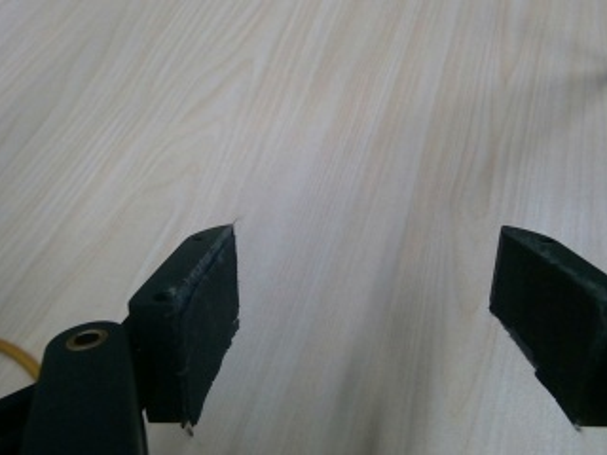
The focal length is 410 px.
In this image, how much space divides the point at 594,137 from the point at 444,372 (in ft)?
0.527

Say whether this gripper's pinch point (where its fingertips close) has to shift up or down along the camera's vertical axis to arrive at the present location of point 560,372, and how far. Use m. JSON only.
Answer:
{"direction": "down", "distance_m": 0.021}

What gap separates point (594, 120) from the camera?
0.226m

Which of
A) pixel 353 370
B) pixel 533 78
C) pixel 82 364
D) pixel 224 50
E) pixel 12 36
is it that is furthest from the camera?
pixel 12 36

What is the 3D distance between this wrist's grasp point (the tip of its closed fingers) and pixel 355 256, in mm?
91

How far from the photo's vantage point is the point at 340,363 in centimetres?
17.8

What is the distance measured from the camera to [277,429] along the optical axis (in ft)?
0.553

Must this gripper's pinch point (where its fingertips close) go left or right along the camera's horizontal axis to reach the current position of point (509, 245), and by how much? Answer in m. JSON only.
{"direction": "right", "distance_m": 0.031}

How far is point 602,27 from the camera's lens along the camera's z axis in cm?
26.4

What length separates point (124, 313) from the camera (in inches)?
8.07

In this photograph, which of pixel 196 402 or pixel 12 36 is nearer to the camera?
pixel 196 402

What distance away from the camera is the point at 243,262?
210 millimetres

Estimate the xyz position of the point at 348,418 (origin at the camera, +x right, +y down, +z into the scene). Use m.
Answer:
(0.018, 0.078, 0.167)

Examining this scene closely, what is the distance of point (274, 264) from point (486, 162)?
0.128m

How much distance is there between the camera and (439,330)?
179 mm

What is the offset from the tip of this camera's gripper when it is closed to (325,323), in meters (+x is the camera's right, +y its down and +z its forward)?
(-0.007, 0.036, 0.075)

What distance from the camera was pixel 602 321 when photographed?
6.6 centimetres

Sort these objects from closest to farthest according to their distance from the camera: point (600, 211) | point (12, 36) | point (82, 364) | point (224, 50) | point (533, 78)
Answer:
1. point (82, 364)
2. point (600, 211)
3. point (533, 78)
4. point (224, 50)
5. point (12, 36)

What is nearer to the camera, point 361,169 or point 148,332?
point 148,332

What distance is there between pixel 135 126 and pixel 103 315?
126 millimetres

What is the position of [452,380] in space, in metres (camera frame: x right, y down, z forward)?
(0.062, 0.064, 0.168)

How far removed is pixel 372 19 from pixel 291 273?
0.675ft

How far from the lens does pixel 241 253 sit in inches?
8.39

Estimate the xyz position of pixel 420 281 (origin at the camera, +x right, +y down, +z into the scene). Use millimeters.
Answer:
(55, 26, 192)

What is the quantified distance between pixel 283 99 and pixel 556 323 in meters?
0.223

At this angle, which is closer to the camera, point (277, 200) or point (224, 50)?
point (277, 200)

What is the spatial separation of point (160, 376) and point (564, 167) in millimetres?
223
